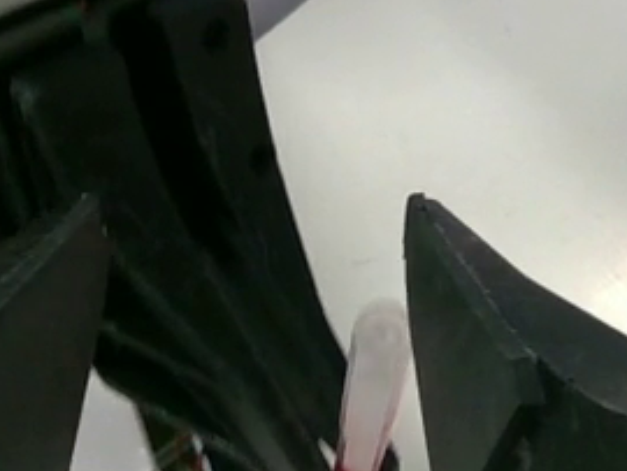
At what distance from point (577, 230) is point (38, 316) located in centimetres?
50.5

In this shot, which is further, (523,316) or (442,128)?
(442,128)

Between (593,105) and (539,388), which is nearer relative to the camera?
(539,388)

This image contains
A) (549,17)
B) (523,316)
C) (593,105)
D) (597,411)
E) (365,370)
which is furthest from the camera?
(549,17)

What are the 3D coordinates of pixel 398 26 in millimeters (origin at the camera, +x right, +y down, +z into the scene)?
(69, -169, 725)

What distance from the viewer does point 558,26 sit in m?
0.645

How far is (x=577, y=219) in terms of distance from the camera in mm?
576

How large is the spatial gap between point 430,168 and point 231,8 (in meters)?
0.463

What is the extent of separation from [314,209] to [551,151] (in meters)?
0.181

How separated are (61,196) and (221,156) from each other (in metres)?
0.037

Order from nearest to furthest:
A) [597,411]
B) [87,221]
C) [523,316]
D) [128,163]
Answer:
[597,411]
[523,316]
[87,221]
[128,163]

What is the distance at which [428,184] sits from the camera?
0.645m

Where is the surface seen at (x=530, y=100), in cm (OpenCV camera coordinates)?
(15.1, -9.4, 63.0)

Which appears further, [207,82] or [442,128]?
[442,128]

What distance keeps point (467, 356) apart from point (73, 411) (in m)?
0.060

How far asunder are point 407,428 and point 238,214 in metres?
0.397

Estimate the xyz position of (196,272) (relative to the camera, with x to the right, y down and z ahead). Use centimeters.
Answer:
(-2.6, 0.8, 20.3)

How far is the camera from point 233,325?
20.6 cm

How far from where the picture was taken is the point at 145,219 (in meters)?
0.197

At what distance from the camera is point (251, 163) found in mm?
213

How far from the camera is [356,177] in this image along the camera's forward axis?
0.682m

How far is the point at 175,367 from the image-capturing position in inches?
8.61

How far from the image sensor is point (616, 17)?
2.049 feet
